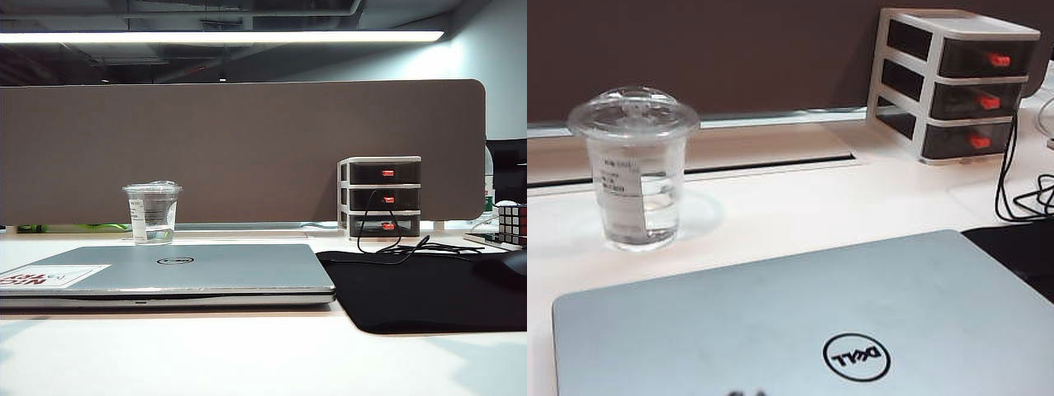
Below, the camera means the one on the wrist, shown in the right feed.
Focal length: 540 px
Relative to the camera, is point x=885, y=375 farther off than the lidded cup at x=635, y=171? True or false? false
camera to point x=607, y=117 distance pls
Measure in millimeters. 409 millimeters
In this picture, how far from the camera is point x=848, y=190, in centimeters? 57.9 centimeters
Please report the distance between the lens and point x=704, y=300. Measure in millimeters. 359 millimeters
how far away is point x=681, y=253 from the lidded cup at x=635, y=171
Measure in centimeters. 8.1 centimeters
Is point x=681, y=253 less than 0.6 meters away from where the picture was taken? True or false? true
